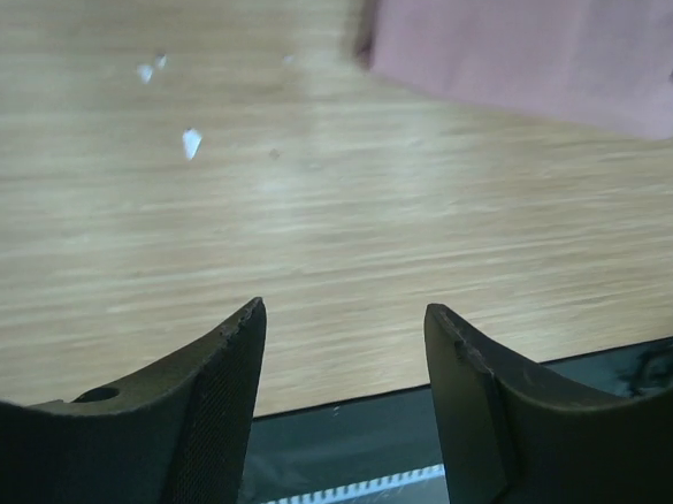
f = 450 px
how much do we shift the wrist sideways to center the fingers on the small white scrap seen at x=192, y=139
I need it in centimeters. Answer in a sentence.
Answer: Measured sideways from the fingers, the position of the small white scrap seen at x=192, y=139 is 8.9 centimeters left.
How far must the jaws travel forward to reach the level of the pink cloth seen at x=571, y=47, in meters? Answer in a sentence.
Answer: Along the tool axis, the pink cloth seen at x=571, y=47 sits beyond the tool tip by 0.202 meters.
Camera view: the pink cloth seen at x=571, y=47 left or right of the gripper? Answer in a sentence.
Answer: In this image, the pink cloth seen at x=571, y=47 sits on the gripper's right.
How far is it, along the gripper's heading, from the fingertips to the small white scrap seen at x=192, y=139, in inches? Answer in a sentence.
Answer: For the fingertips to be even with the small white scrap seen at x=192, y=139, the arm must advance 5.1 inches.
